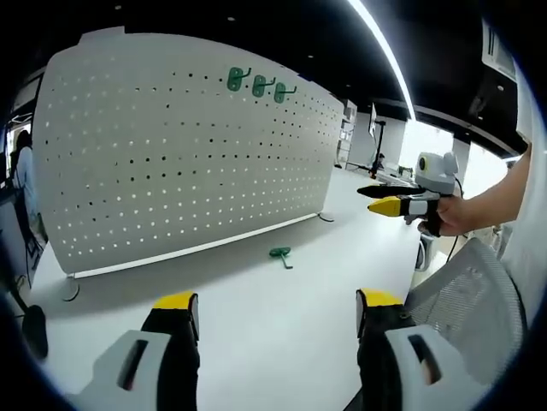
Which of pixel column 214, row 163 and pixel column 397, row 175 is at the front, depth-wise? -> pixel column 214, row 163
Quick one: depth of pixel column 237, row 165? -> about 0.317 m
How far is pixel column 408, row 109 from me, looking through this camera? -> about 3.110 m
